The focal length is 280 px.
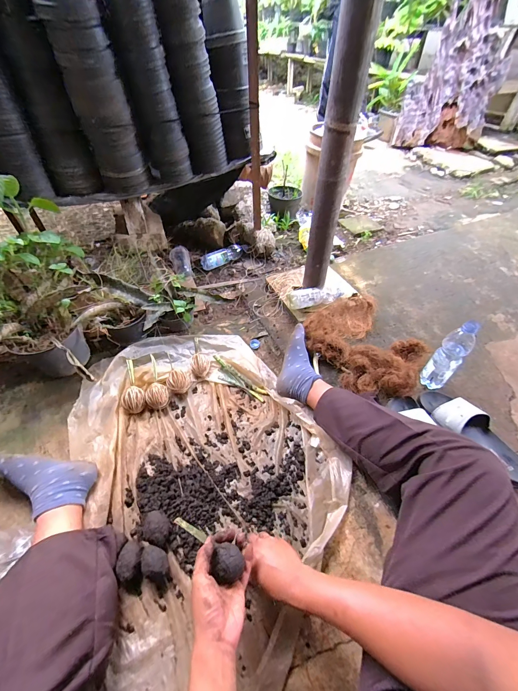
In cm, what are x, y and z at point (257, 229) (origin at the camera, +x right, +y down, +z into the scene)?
(-0.7, -54.4, 132.4)

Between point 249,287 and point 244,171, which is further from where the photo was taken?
point 244,171

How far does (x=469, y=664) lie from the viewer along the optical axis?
11.67 inches

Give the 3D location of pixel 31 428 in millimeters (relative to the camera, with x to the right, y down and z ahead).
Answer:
(-613, 225, 760)

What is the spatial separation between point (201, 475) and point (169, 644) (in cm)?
27.6

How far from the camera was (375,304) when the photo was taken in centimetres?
110.1

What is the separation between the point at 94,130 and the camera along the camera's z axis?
0.930 metres

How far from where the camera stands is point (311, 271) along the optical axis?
1.049 meters

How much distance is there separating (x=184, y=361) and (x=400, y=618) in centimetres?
76.7

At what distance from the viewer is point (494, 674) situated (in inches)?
11.20

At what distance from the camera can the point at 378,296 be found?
3.848 ft

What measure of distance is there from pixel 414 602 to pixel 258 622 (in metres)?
0.297

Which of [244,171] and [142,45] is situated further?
[244,171]

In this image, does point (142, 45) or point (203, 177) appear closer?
point (142, 45)

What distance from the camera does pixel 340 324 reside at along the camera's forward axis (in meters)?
1.019

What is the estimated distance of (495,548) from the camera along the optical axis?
396mm

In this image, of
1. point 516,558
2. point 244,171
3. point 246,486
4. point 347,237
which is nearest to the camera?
point 516,558

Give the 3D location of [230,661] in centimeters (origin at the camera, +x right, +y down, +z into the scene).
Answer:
(-3.4, 38.8, 34.7)

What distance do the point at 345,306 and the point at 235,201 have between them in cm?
92.5

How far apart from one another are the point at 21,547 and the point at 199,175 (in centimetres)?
126.9

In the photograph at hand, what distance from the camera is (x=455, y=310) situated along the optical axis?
1.135 m

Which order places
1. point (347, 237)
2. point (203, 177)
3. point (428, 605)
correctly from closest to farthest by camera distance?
point (428, 605), point (203, 177), point (347, 237)

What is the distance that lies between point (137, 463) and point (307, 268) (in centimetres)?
84.0
